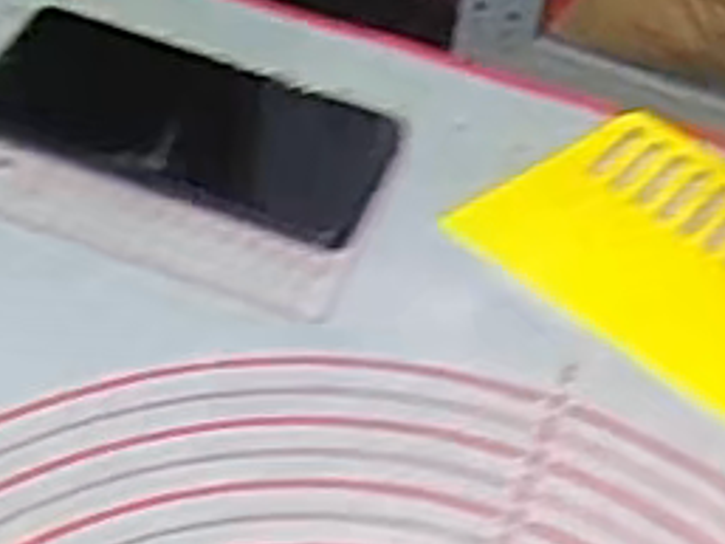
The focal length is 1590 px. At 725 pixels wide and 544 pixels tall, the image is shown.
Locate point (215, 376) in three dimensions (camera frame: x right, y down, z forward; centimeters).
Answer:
(-5.1, 3.7, 55.4)

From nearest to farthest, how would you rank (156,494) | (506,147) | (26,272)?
(156,494), (26,272), (506,147)

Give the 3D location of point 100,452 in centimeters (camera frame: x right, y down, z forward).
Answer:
(-8.8, 6.1, 53.1)

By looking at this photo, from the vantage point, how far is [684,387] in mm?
566

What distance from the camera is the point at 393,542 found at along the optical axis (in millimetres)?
522

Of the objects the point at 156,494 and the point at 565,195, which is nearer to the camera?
the point at 156,494

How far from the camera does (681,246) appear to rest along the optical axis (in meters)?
0.61

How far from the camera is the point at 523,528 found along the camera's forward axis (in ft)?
1.73

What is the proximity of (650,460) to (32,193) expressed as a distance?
247 mm

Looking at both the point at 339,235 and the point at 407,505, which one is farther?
the point at 339,235

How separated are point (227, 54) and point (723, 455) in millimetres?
257

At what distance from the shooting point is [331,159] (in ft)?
2.05

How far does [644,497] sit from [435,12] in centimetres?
130.9

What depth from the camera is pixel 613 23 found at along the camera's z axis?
1.62 m

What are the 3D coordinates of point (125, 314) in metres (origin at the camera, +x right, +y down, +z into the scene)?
(-0.086, 0.015, 0.571)

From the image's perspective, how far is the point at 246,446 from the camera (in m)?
0.54

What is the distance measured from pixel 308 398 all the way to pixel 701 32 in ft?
3.50

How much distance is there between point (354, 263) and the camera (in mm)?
593

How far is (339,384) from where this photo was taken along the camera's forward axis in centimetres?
55.9

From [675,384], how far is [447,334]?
0.08 metres

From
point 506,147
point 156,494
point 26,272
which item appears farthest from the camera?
point 506,147

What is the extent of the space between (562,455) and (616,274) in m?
0.09
